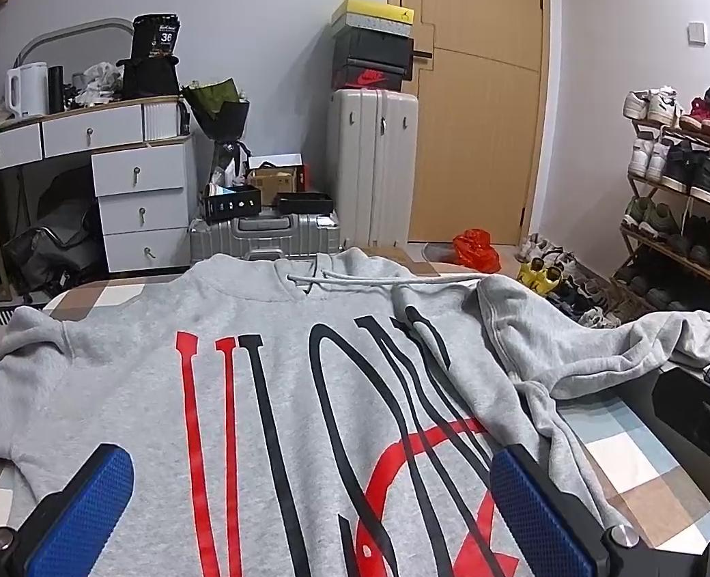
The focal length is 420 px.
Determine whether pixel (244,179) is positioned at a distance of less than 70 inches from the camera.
Yep.

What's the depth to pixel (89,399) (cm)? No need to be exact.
About 30 centimetres.

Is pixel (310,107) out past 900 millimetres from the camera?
Yep.

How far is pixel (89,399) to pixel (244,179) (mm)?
About 1108 millimetres.

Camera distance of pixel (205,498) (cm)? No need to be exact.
About 24 centimetres.

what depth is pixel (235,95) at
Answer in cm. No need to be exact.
About 138 centimetres.

